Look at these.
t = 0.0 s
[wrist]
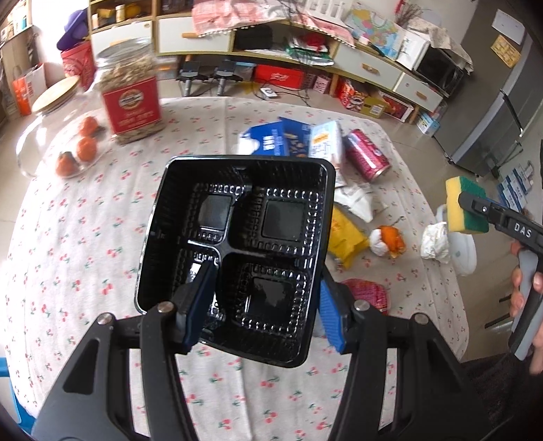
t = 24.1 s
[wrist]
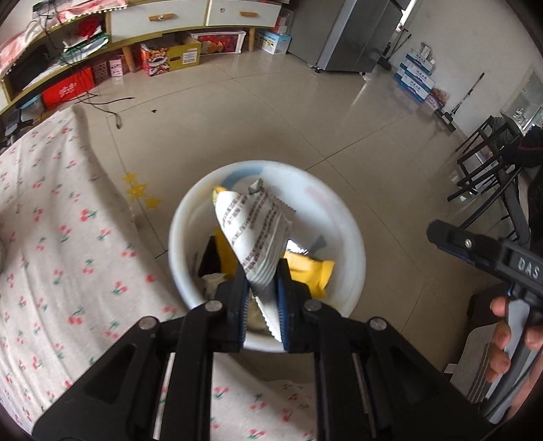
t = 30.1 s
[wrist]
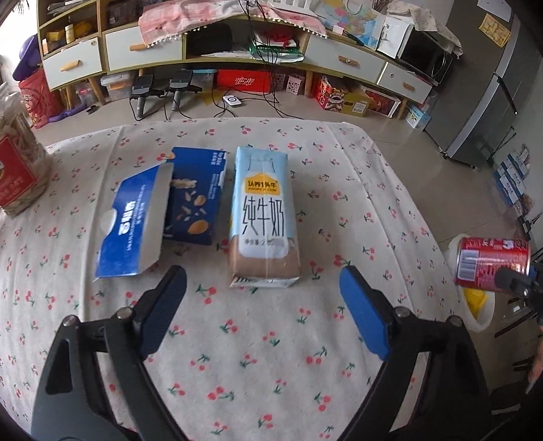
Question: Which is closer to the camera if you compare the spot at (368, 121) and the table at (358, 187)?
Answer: The table at (358, 187)

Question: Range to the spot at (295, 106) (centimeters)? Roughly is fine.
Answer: 93 centimetres

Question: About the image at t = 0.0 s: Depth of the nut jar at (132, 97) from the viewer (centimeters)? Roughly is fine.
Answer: 21 centimetres

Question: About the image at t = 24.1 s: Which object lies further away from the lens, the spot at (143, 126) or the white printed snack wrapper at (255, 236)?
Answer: The spot at (143, 126)

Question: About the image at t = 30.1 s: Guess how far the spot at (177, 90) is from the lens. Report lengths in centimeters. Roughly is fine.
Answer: 72 centimetres

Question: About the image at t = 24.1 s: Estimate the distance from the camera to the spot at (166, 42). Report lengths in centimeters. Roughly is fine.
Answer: 69 centimetres

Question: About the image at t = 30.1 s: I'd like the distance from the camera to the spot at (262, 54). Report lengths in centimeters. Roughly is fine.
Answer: 72 centimetres

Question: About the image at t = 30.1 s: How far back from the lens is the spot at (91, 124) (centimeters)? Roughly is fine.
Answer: 65 centimetres

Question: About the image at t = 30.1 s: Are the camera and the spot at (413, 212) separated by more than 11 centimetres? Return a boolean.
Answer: True

